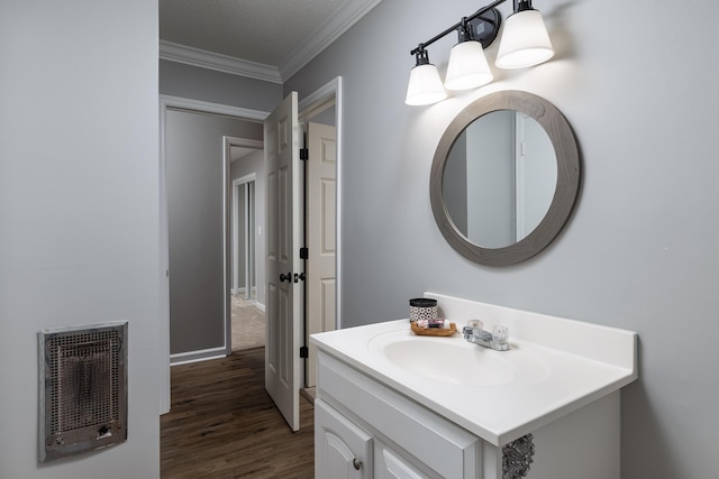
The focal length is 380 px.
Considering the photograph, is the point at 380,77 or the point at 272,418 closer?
the point at 380,77

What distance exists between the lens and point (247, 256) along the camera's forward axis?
6.71 meters

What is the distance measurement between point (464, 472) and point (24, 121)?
177 cm

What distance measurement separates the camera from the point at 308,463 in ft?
6.60

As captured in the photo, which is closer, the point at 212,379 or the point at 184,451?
the point at 184,451

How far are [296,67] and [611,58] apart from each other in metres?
2.24

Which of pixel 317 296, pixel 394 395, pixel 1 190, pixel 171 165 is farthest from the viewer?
pixel 171 165

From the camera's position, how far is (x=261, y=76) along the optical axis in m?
2.96

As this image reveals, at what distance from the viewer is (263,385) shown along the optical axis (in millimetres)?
3064

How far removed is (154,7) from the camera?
1.58 metres

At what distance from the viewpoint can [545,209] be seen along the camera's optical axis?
119 centimetres

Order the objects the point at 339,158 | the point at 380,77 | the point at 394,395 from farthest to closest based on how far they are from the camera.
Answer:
the point at 339,158, the point at 380,77, the point at 394,395

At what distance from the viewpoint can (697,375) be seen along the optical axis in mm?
882

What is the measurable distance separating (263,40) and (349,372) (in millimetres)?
2268

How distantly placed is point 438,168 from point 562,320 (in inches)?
28.2

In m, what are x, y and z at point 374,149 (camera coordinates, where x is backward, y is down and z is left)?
(-1.96, -0.46, -0.08)

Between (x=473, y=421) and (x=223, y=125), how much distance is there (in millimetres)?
3739

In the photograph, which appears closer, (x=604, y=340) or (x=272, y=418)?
(x=604, y=340)

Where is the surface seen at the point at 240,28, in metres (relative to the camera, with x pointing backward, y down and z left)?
(-2.35, -1.29, 0.72)

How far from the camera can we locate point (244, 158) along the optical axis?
6.40m

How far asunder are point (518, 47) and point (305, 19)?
160 centimetres

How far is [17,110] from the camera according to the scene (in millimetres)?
1362

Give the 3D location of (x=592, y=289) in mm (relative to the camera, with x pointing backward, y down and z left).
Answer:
(-1068, 141, -648)
